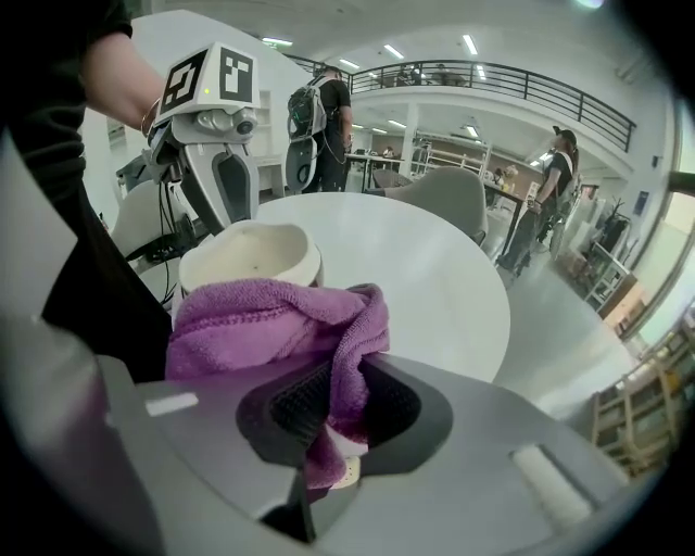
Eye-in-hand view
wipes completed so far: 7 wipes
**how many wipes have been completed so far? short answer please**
7 wipes

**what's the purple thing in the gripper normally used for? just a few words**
wiping or drying things

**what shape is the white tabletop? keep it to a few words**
round

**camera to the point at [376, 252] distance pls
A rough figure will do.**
~0.24 metres

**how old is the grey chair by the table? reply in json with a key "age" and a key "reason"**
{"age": null, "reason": "can't tell the chair's age from a photo"}

